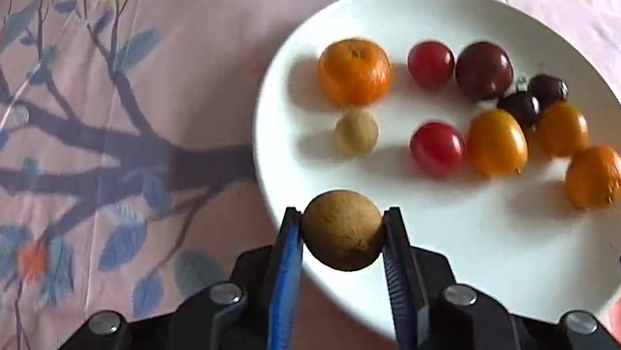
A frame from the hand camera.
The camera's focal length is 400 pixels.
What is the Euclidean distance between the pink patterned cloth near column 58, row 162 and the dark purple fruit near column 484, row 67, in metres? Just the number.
0.282
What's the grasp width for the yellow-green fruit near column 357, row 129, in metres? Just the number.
0.024
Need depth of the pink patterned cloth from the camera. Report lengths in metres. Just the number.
0.213
